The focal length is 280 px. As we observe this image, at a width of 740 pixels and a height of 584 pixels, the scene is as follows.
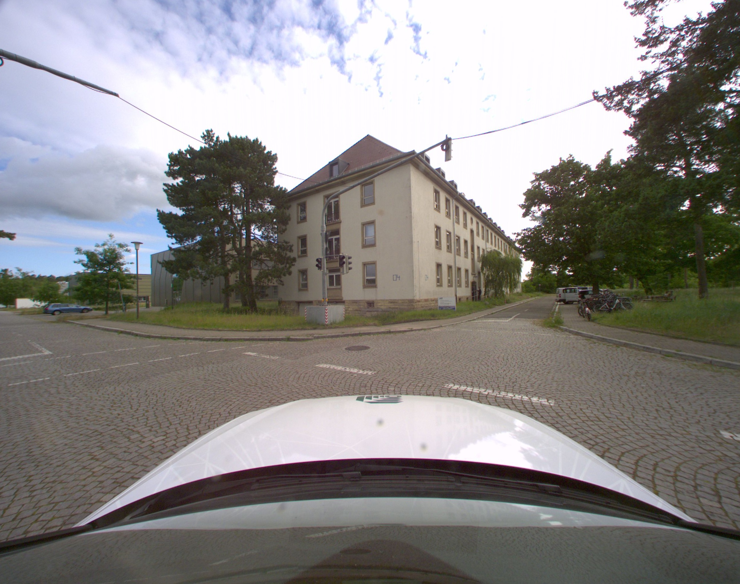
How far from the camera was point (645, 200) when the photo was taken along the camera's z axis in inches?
324

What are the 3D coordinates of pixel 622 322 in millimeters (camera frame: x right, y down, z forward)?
(9796, 1240, 10977)

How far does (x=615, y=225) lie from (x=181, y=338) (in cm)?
1647

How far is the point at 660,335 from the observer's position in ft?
27.8

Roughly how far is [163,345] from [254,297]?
13.6 metres

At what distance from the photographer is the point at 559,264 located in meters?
23.5

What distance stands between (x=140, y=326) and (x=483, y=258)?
35.0m

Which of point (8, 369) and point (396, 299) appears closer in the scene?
point (8, 369)

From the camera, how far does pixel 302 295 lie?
93.9ft

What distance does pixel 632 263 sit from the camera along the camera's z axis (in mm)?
20772

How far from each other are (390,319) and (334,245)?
1047cm

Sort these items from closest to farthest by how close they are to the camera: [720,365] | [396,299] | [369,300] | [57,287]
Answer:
1. [720,365]
2. [396,299]
3. [369,300]
4. [57,287]

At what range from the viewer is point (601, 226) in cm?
935

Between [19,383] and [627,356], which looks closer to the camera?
[19,383]

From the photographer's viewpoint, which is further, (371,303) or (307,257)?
(307,257)

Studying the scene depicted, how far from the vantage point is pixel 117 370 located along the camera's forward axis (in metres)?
6.03

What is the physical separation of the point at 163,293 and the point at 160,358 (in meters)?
53.0

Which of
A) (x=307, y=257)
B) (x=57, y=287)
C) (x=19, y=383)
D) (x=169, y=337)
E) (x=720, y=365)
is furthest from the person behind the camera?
(x=57, y=287)

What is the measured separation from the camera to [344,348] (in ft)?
26.5

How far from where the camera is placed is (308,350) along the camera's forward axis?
26.2 feet

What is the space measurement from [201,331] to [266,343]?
17.3ft

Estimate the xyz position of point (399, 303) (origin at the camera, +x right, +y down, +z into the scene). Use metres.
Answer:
(1.95, 1.06, 22.07)

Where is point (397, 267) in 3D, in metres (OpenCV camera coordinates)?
(1.78, -1.78, 22.21)
